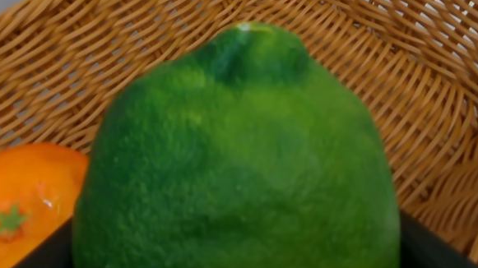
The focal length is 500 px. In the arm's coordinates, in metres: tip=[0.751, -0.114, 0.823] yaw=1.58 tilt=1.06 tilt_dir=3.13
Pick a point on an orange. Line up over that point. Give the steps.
Orange: pixel (6, 218)
Going straight down, the gripper lands at: (235, 223)
Error right in the picture ≈ -0.062 m
Error up in the picture ≈ 0.009 m
Picture right, in the arm's axes = (cos(yaw), sin(yaw)) = (cos(1.58), sin(1.58)) = (-0.009, 1.000)
Picture up, in the arm's axes = (-sin(yaw), cos(yaw)) = (-1.000, -0.009)
Move = error right * picture right + error up * picture up = -0.062 * (-0.009, 1.000) + 0.009 * (-1.000, -0.009) = (-0.008, -0.062) m
Goal = tip + move = (0.751, -0.114) + (-0.008, -0.062) = (0.743, -0.176) m
Distance to move = sqrt((-0.008)^2 + (-0.062)^2) = 0.063 m
Lined up before moving (within 0.02 m)? 0.063 >= 0.02, so no
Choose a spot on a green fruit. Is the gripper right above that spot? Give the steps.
Green fruit: pixel (238, 174)
Going straight down, the gripper lands at: (235, 223)
Error right in the picture ≈ -0.002 m
Error up in the picture ≈ -0.017 m (as if seen from straight overhead; perspective puts the point's pixel above the landing spot)
Picture right, in the arm's axes = (cos(yaw), sin(yaw)) = (cos(1.58), sin(1.58)) = (-0.009, 1.000)
Picture up, in the arm's axes = (-sin(yaw), cos(yaw)) = (-1.000, -0.009)
Move = error right * picture right + error up * picture up = -0.002 * (-0.009, 1.000) + (-0.017) * (-1.000, -0.009) = (0.017, -0.002) m
Goal = tip + move = (0.751, -0.114) + (0.017, -0.002) = (0.768, -0.116) m
Distance to move = sqrt(0.017^2 + (-0.002)^2) = 0.017 m
Lined up (within 0.02 m)? 0.017 < 0.02, so yes
